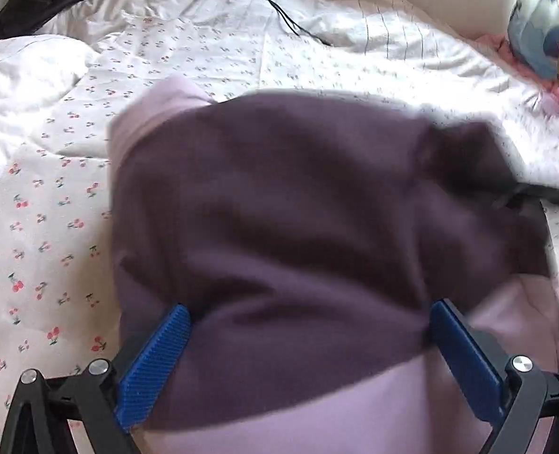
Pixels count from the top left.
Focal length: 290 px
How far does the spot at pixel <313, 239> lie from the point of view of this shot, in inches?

about 4.7 inches

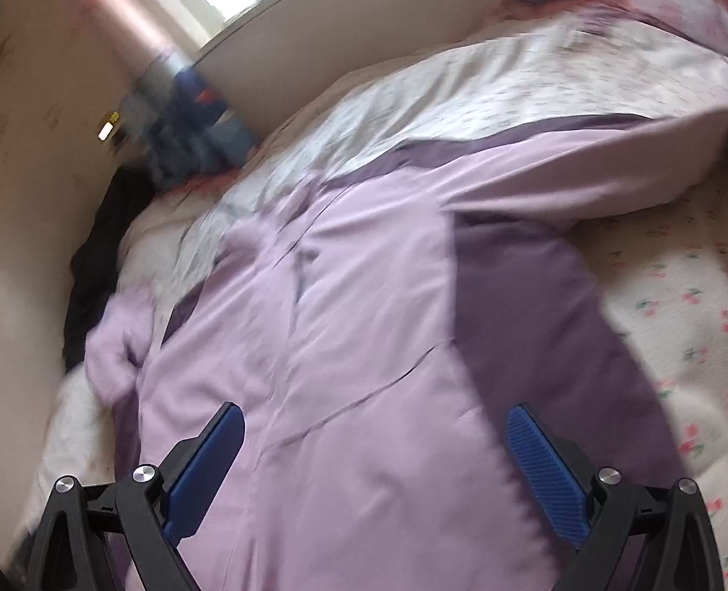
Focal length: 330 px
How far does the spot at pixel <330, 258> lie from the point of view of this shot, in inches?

about 12.5 inches

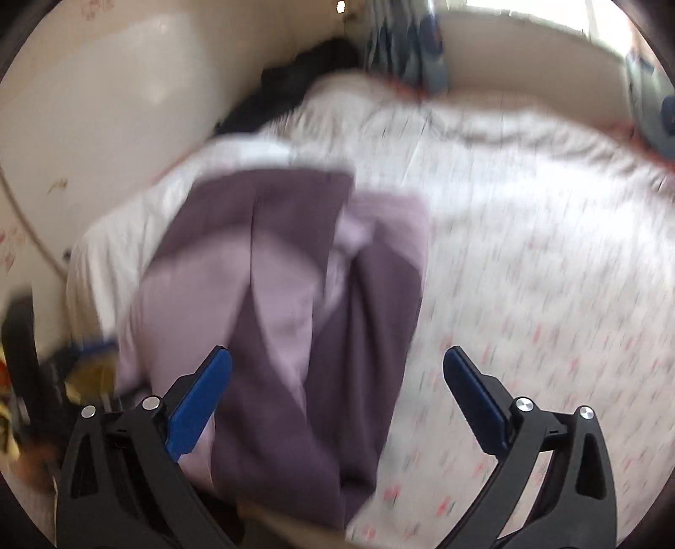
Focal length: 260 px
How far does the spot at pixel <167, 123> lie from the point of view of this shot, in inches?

about 23.3 inches

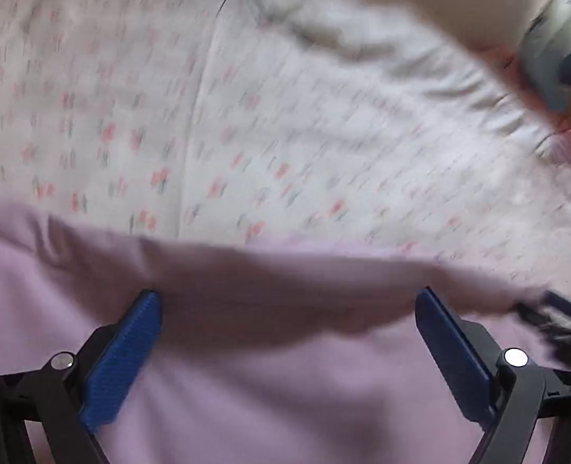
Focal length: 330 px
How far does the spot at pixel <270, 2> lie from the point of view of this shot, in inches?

about 16.5 inches

